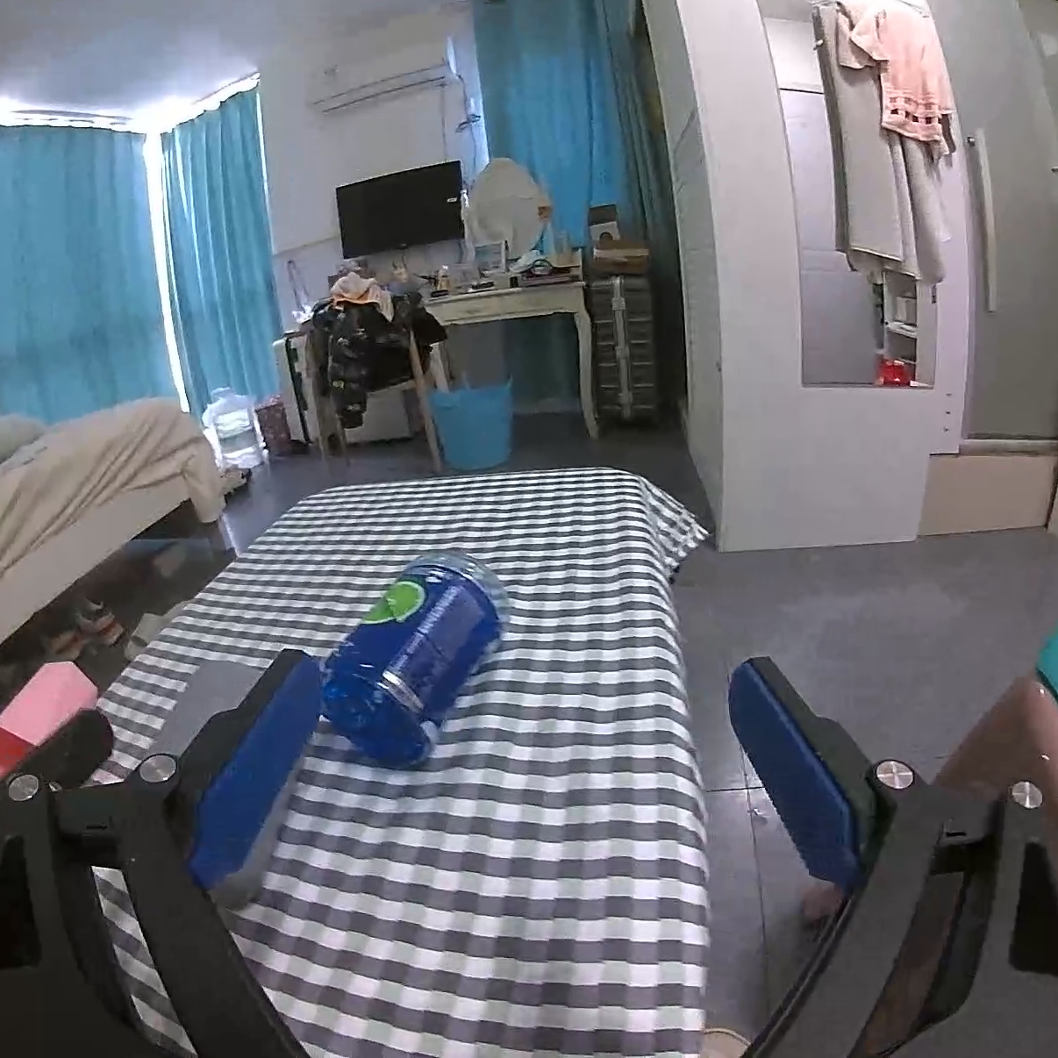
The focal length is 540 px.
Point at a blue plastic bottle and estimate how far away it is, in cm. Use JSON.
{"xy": [394, 679], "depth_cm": 22.4}
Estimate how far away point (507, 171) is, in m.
2.341
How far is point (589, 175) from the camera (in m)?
2.345
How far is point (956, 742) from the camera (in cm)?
66.8
